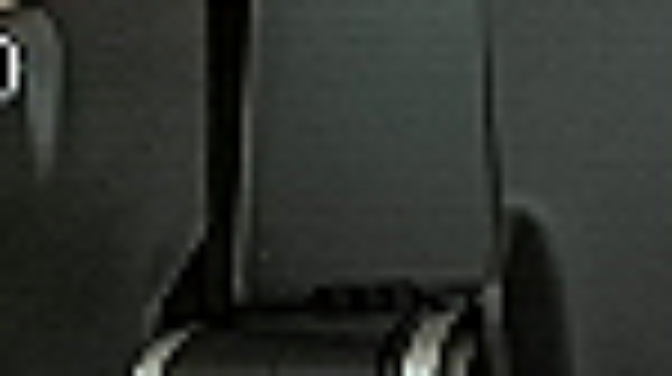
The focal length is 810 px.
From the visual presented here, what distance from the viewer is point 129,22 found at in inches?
22.10

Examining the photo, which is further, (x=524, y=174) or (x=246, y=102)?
(x=246, y=102)

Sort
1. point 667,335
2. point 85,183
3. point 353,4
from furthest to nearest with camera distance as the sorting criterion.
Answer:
point 85,183, point 353,4, point 667,335

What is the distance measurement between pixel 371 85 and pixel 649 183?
172 mm

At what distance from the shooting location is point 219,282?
528 millimetres

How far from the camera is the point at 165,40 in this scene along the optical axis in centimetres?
54.6

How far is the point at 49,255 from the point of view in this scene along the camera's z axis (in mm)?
588

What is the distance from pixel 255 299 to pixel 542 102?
0.716 ft

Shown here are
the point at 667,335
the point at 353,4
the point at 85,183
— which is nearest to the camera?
the point at 667,335

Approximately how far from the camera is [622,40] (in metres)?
0.40

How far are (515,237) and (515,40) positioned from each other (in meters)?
0.11

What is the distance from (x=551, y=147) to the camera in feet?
1.36

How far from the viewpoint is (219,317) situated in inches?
20.76

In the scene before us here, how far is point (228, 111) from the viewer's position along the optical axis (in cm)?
53.6

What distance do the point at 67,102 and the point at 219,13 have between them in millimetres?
125

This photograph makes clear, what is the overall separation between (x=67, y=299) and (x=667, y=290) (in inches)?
15.17

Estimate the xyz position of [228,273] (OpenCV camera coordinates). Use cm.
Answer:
(-6.4, 5.1, 53.0)

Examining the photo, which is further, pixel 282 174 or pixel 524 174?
pixel 282 174

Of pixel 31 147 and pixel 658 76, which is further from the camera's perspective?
pixel 31 147

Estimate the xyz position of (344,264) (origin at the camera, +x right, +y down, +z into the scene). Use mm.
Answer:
(7, 44, 488)

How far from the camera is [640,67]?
393 millimetres

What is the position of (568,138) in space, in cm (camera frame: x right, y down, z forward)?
(12.1, -2.5, 41.0)

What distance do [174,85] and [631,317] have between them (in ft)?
1.04
